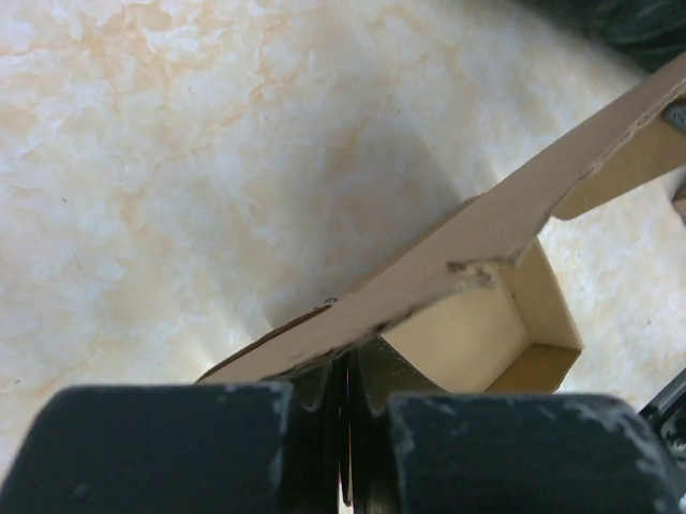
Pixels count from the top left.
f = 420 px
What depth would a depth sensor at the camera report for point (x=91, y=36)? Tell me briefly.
Roughly 33.7 cm.
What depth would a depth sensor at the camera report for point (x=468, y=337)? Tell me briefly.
Roughly 42.7 cm.
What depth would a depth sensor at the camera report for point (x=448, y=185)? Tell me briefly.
Roughly 43.7 cm.
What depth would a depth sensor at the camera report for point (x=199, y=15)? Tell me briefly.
Roughly 36.3 cm.
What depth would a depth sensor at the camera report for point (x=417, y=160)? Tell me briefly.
Roughly 42.7 cm.
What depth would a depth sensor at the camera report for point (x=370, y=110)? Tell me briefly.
Roughly 41.2 cm.
